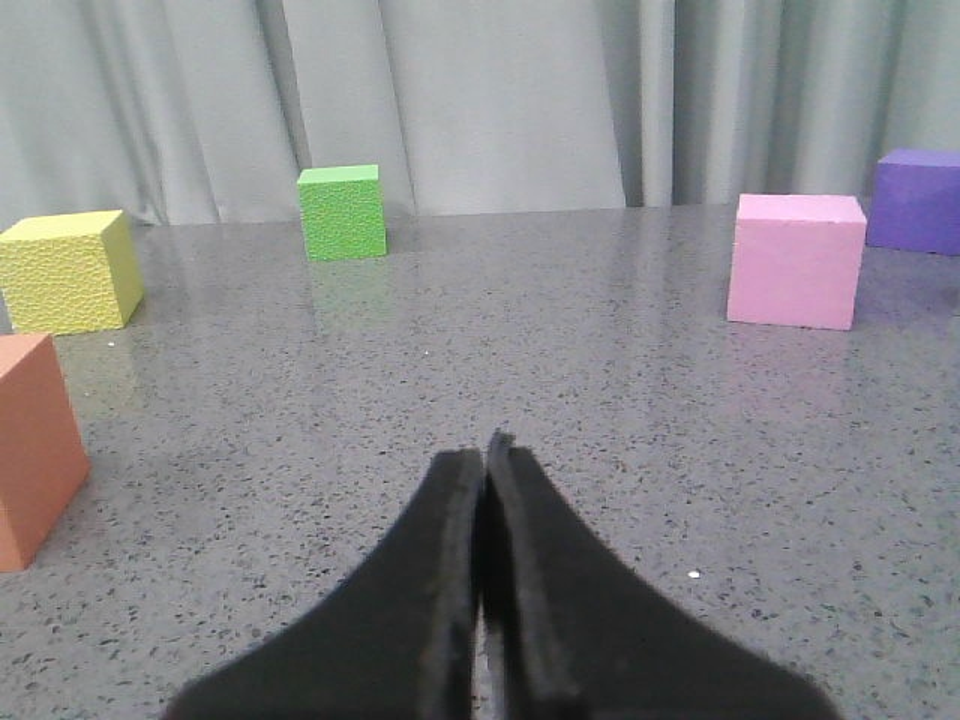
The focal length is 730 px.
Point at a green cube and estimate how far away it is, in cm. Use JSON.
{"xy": [341, 198], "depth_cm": 55.0}
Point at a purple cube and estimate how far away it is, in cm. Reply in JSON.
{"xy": [915, 210], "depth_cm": 50.9}
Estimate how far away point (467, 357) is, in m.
0.387
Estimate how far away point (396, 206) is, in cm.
68.6
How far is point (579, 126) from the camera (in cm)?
65.9
